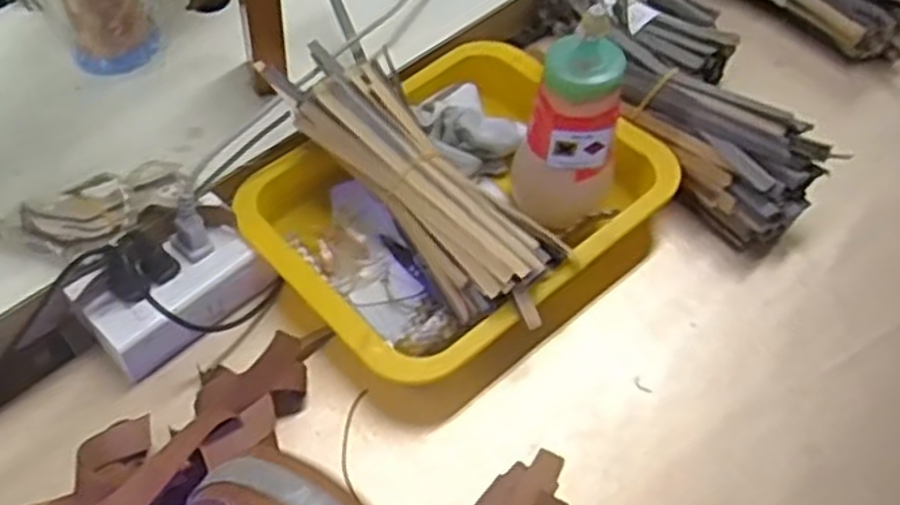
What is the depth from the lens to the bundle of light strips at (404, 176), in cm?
54.9
